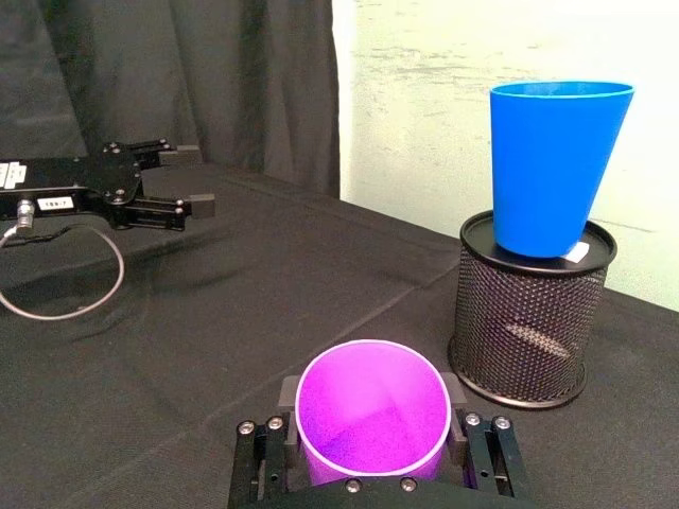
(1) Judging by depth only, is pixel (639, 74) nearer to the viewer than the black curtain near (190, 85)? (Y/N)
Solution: Y
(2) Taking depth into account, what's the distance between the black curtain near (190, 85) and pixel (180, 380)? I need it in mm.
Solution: 641
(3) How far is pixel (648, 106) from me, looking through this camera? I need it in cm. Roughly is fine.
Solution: 54
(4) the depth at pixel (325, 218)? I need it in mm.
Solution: 549
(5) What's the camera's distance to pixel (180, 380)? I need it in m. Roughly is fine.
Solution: 0.28
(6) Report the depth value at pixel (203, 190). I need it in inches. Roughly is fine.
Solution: 26
